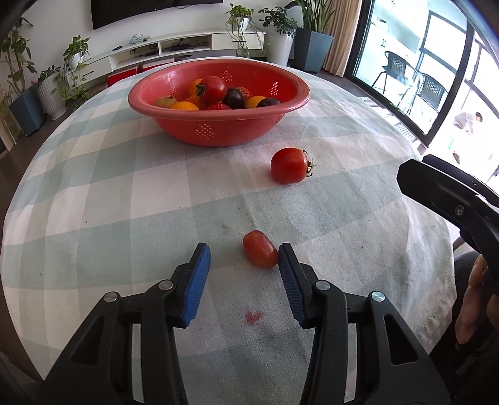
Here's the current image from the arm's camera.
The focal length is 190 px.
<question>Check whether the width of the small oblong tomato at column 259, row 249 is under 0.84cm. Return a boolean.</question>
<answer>false</answer>
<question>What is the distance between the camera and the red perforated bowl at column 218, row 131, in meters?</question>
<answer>0.161</answer>
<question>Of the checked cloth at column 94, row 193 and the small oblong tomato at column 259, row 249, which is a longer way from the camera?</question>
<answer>checked cloth</answer>
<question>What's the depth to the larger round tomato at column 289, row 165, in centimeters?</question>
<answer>16.0</answer>
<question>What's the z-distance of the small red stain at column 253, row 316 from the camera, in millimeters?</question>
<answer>109</answer>
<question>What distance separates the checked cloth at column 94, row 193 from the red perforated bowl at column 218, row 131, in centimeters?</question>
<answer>14.2</answer>
